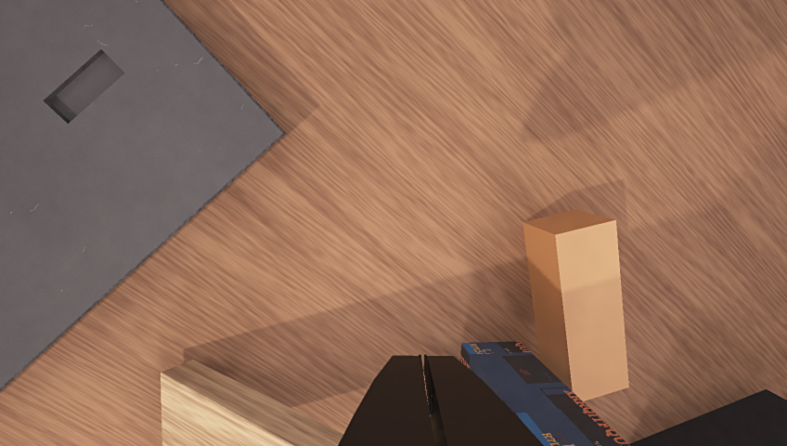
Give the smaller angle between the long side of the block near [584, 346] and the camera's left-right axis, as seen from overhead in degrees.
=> About 79 deg.
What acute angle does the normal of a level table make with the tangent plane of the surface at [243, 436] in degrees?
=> About 46 deg.
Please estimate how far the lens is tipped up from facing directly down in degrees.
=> About 15 deg.
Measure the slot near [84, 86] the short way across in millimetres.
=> About 12 millimeters.
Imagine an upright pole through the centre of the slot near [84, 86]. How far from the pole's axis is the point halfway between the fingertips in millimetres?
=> About 140 millimeters.
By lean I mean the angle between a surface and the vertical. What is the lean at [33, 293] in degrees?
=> About 90 deg.
